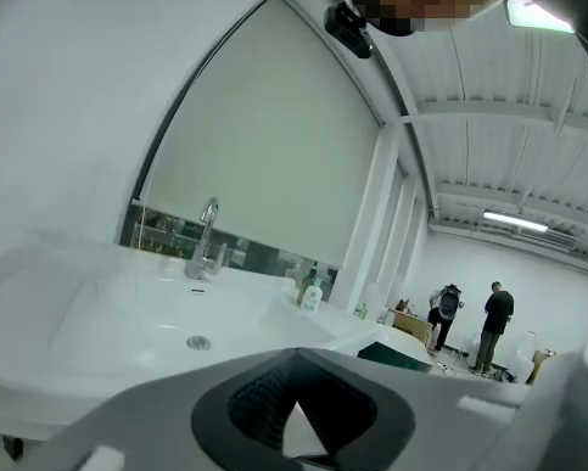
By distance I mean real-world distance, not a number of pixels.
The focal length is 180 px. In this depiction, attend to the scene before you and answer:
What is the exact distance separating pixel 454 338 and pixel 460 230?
7.603 ft

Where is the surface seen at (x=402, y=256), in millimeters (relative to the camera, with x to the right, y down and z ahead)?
(1878, 325, 2889)

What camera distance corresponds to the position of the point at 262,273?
109.2 cm

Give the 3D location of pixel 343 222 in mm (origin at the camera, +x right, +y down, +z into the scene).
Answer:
(411, -115, 1492)

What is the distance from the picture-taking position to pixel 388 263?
230.8 centimetres

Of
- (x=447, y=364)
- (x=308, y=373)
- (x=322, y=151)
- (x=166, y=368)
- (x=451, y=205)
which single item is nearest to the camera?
(x=308, y=373)

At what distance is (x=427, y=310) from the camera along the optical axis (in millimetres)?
3203

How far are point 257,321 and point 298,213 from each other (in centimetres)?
69.9

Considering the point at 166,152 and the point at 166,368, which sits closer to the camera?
the point at 166,368

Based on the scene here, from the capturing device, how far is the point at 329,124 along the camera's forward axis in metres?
1.20

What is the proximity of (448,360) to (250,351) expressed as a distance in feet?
12.04

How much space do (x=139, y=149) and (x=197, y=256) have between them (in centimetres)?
36.9

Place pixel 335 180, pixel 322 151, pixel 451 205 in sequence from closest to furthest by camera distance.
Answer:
pixel 322 151, pixel 335 180, pixel 451 205

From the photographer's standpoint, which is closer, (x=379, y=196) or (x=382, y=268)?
(x=379, y=196)

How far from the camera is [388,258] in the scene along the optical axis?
7.623 ft

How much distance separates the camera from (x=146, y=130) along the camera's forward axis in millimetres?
424

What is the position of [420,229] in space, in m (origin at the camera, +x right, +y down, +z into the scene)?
(2.312, -0.161, 2.982)

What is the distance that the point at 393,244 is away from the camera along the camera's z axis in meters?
2.34

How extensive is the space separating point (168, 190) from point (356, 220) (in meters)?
1.45

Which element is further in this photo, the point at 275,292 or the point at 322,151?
the point at 322,151

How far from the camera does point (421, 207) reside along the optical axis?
2.90 metres

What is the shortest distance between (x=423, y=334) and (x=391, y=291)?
1262mm

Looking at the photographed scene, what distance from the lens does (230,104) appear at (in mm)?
739
